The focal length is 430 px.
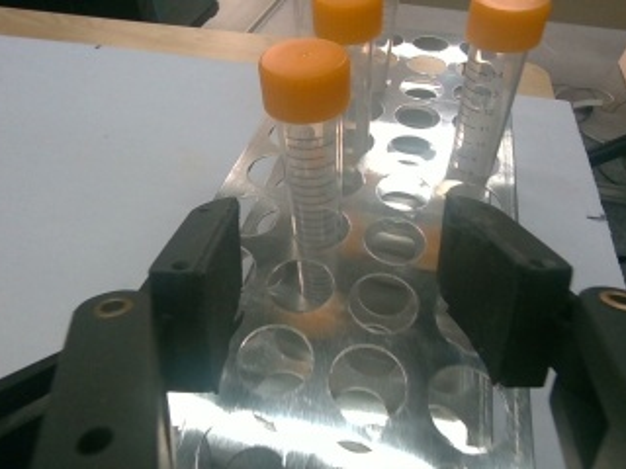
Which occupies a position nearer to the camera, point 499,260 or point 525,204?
point 499,260

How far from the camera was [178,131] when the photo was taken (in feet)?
0.970

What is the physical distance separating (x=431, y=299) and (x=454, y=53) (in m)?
0.154

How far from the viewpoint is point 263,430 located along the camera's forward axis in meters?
0.088

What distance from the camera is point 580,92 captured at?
5.425 ft

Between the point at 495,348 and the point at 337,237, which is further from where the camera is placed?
the point at 337,237

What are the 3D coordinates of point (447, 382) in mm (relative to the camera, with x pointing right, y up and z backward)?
(33, -36, -103)

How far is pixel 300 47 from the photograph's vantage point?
88 millimetres

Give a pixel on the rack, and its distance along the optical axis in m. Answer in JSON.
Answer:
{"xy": [386, 294], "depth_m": 0.119}

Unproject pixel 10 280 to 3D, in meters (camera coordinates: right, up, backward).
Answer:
(-0.152, -0.023, -0.212)

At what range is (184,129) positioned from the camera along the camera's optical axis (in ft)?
0.973

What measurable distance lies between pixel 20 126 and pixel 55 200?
0.310 feet

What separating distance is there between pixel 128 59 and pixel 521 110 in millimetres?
324

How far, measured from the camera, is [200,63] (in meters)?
0.360

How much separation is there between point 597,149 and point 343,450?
1.384m

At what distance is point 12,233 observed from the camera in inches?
9.16

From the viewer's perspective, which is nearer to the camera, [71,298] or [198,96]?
[71,298]

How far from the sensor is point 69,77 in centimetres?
34.5
